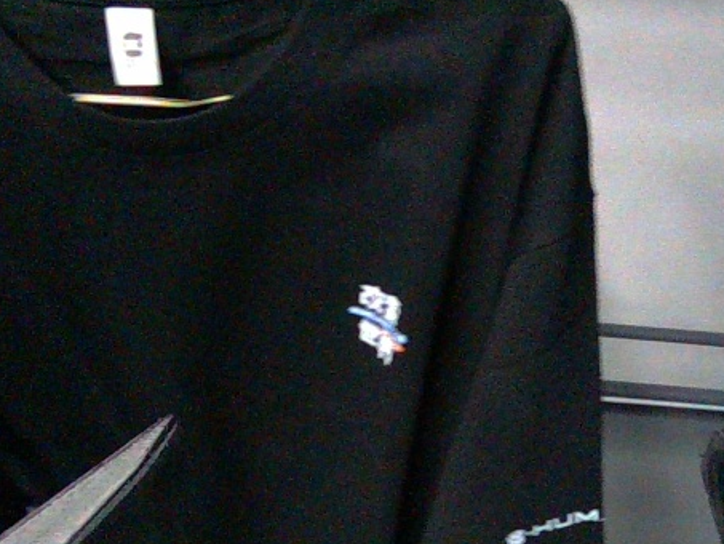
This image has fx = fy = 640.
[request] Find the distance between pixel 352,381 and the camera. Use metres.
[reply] ~0.364 metres
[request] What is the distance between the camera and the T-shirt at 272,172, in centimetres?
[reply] ~30.0 centimetres
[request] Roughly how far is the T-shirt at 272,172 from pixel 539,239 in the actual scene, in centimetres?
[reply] ~12.6 centimetres
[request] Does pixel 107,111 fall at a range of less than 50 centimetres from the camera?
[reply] yes
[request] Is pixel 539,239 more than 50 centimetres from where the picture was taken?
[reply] no
